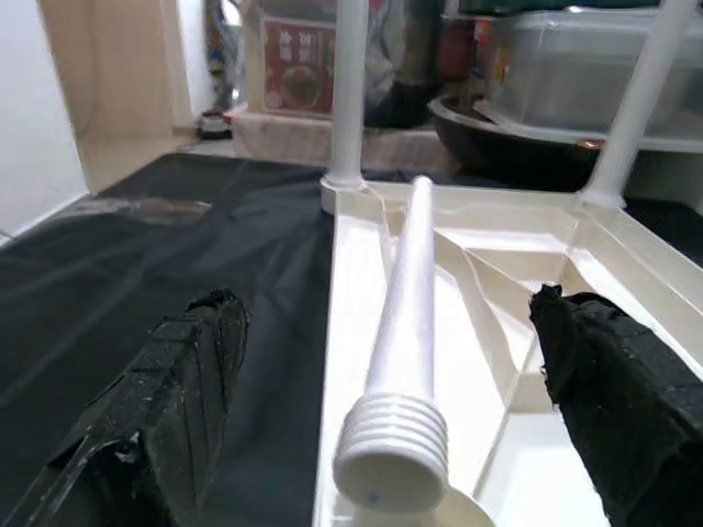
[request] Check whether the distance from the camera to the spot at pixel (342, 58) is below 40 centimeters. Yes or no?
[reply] No
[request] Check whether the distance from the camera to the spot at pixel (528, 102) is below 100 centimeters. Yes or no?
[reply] Yes
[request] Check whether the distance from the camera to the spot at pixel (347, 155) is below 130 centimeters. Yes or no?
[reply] Yes
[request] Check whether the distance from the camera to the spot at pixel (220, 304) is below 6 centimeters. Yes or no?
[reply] No
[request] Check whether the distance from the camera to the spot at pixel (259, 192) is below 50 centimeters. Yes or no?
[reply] No
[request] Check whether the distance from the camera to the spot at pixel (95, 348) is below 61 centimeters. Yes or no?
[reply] Yes
